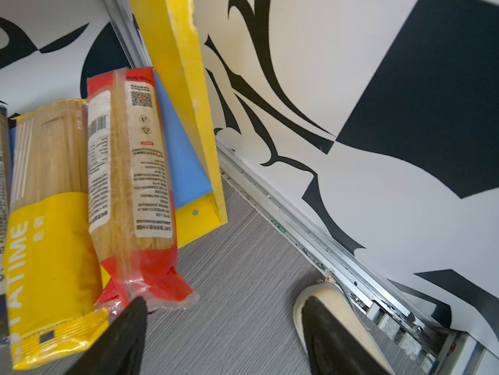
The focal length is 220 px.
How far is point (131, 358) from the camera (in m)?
0.076
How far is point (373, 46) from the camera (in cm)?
15.8
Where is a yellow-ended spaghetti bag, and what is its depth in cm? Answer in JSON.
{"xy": [50, 260], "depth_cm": 18.2}
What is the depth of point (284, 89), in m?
0.251
